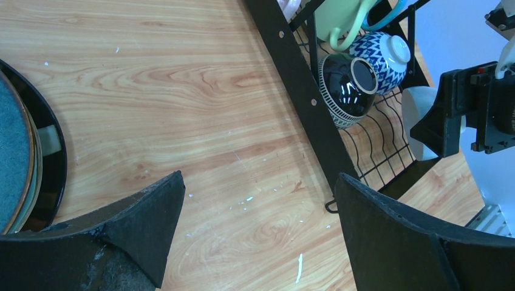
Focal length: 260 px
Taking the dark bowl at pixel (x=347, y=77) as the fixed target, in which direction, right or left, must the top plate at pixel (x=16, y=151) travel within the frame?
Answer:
right
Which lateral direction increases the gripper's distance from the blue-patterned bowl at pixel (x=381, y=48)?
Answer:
left
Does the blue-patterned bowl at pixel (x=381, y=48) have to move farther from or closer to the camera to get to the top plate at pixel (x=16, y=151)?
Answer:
closer
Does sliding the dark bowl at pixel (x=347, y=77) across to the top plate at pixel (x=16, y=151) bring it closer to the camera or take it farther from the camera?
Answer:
closer
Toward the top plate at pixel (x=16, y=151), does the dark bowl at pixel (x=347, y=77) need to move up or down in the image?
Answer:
down
